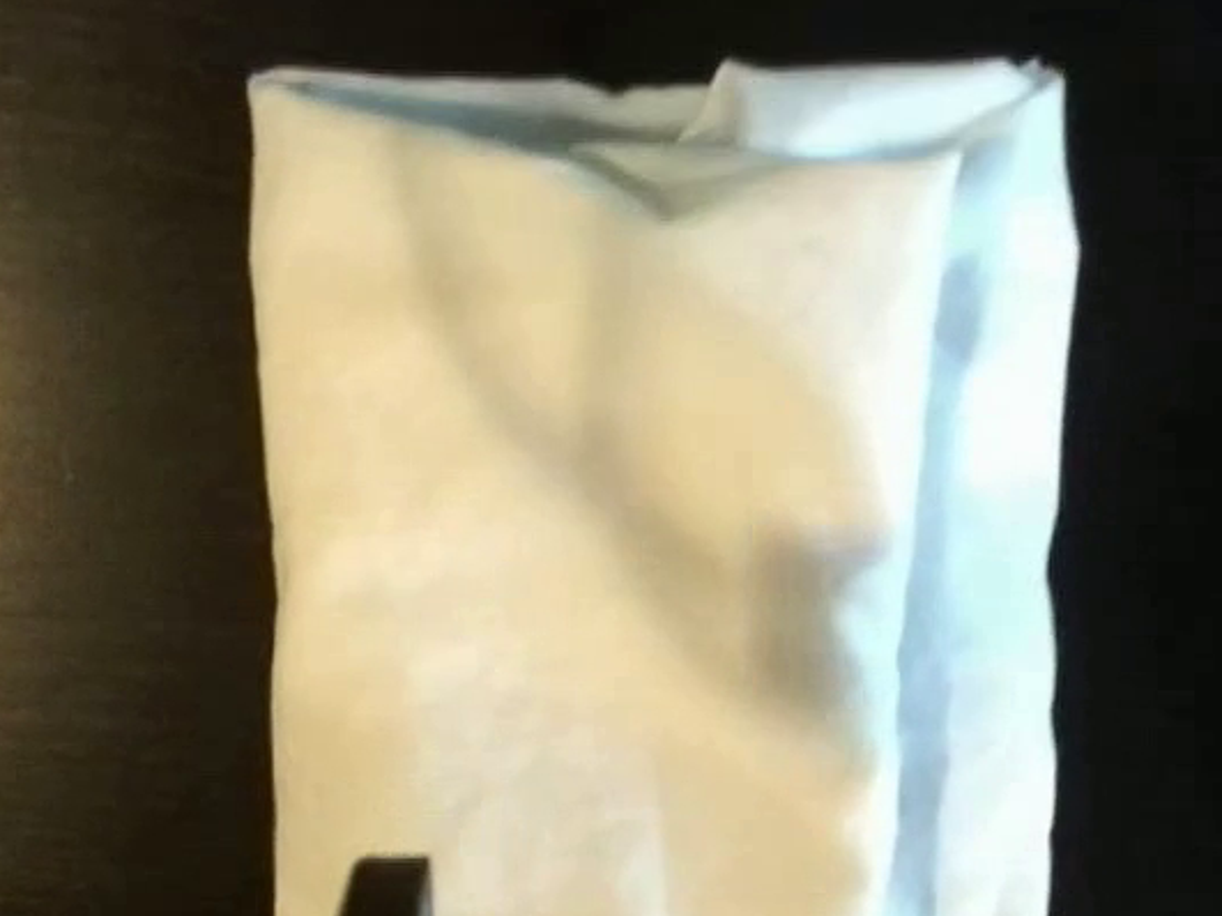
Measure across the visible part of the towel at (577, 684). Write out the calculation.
Actual span ≈ 14.5 cm
Endpoints: (271, 688), (1051, 680)
Span in the image = √((1051 − 271)² + (688 − 680)²) = 780 px
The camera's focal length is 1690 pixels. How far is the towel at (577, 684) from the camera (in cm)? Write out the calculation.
Depth = focal length × actual span ÷ span in the image = 1690 × 14.5 ÷ 780 = 31.4 cm
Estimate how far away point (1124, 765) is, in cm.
33.0
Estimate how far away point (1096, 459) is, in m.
0.316
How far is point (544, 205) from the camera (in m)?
0.290
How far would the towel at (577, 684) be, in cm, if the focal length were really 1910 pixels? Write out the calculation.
Depth = focal length × actual span ÷ span in the image = 1910 × 14.5 ÷ 780 = 35.5 cm
